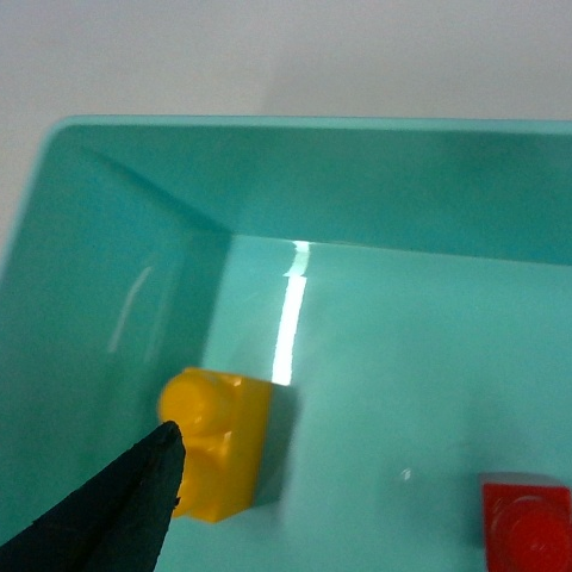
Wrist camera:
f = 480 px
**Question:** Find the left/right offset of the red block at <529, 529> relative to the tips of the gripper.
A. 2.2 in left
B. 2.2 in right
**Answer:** B

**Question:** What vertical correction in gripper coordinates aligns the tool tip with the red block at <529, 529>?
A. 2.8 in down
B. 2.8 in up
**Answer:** A

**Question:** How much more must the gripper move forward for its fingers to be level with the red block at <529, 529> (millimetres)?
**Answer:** 20 mm

